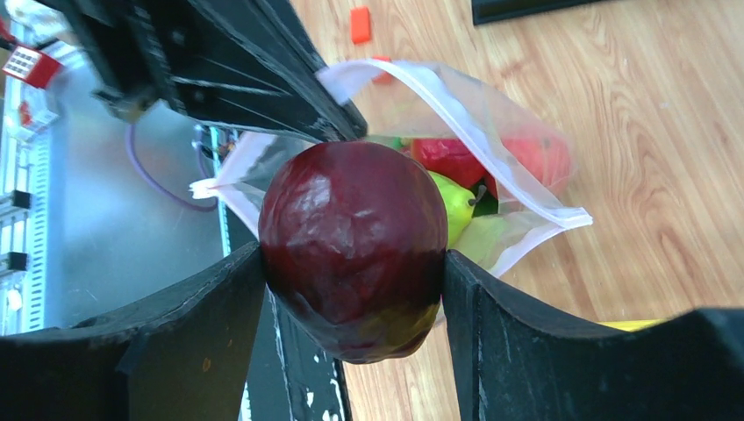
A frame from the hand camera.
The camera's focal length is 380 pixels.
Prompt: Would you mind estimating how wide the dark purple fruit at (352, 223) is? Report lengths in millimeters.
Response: 64 millimeters

